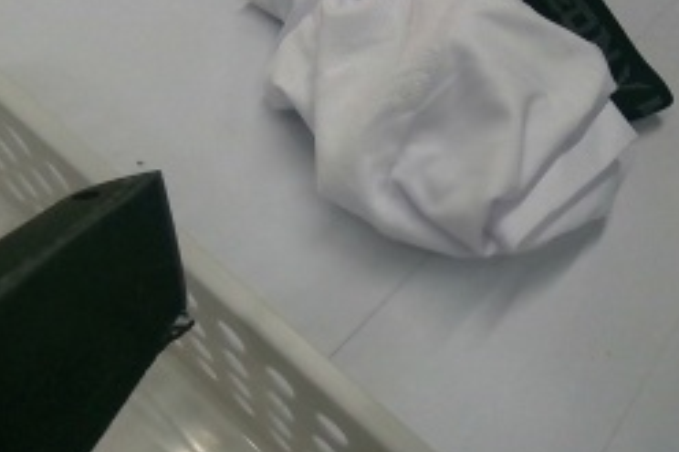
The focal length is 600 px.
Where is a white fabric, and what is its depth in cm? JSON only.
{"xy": [444, 91], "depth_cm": 20.8}
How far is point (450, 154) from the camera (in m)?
0.21
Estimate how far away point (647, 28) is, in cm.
33.2
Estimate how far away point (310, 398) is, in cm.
12.2
